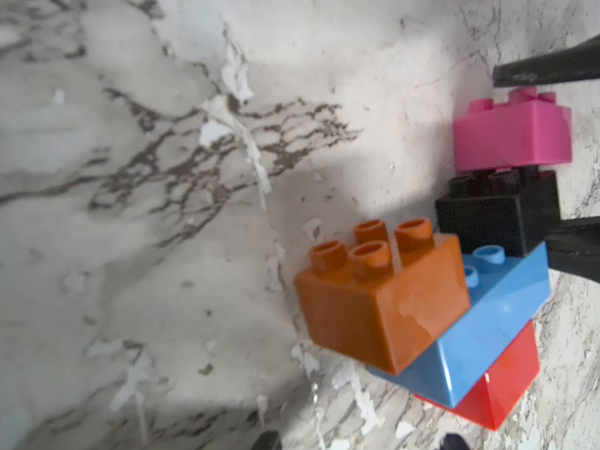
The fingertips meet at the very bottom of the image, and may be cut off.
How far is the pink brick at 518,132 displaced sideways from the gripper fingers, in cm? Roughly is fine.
5 centimetres to the right
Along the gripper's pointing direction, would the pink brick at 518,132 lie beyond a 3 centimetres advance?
yep
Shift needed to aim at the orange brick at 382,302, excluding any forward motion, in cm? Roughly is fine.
0 centimetres to the right; 4 centimetres up
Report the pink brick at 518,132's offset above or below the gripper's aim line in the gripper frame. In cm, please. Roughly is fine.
6 centimetres up
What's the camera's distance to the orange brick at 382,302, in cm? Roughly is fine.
7 centimetres
